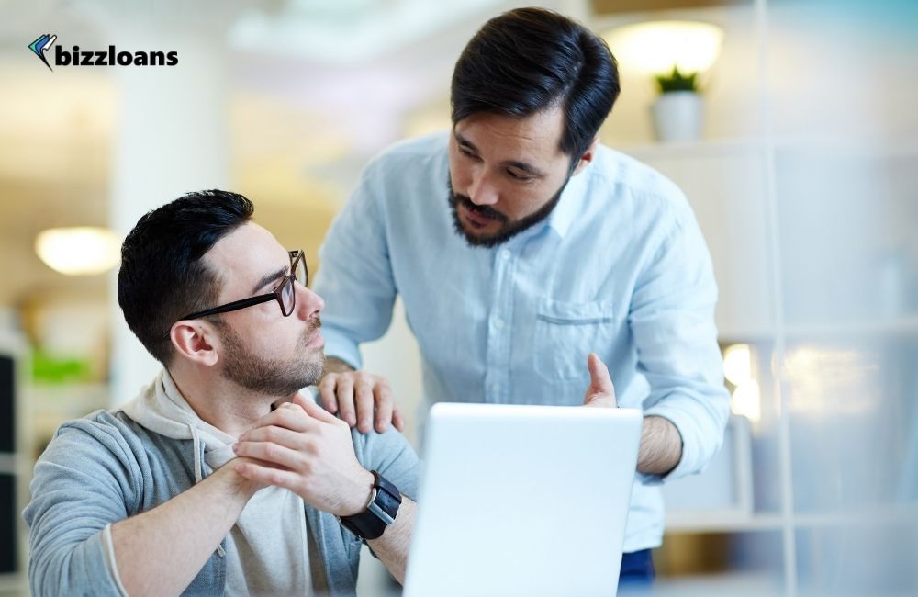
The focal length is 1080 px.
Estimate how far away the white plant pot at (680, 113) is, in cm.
275.4
